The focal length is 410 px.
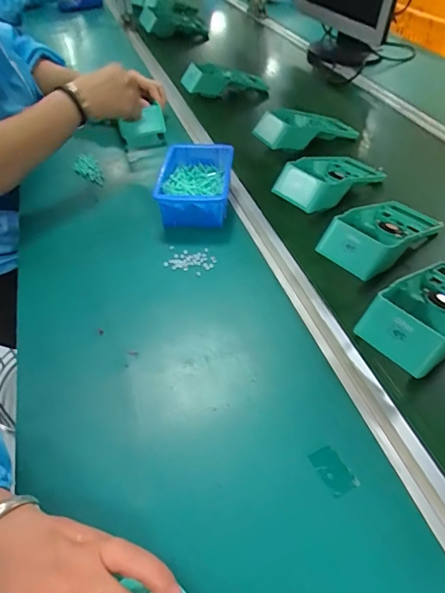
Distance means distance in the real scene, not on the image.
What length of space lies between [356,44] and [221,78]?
39.2 cm

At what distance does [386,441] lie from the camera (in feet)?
1.203

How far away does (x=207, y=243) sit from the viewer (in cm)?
54.3

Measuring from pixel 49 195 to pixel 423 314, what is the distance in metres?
0.540

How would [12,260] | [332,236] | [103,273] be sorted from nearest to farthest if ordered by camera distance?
[332,236] < [103,273] < [12,260]

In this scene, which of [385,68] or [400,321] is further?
[385,68]

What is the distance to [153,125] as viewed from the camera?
2.371 ft

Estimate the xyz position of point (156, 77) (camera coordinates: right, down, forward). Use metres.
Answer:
(-0.126, -0.417, 0.777)

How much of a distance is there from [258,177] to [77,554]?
1.931ft

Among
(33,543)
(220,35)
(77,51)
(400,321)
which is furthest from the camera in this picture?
(220,35)

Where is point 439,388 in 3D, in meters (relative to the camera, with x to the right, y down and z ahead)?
(0.220, 0.093, 0.414)

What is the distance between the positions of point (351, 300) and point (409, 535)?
0.249m

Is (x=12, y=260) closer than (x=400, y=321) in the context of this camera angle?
No

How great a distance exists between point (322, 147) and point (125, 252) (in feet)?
1.398

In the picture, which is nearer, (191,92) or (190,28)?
(191,92)

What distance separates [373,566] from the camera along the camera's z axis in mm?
316

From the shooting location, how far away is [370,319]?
1.349ft

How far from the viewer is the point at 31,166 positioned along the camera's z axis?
1.847 feet

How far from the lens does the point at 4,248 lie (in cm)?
69.9

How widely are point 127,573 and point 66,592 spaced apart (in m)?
0.032

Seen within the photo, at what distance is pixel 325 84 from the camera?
1049 millimetres

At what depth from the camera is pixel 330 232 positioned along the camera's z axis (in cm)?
49.7

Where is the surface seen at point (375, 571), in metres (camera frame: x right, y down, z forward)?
(0.118, 0.211, 0.314)
